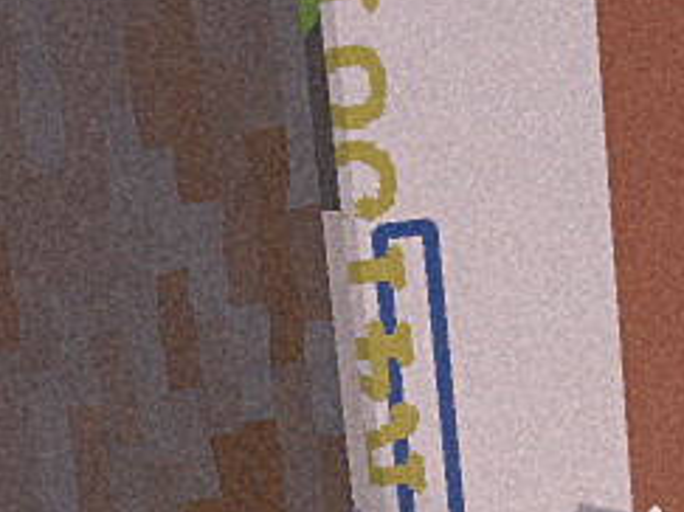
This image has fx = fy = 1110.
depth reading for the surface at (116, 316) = 89.7 centimeters
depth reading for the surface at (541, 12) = 19.0 centimeters
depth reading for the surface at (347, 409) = 21.0 centimeters
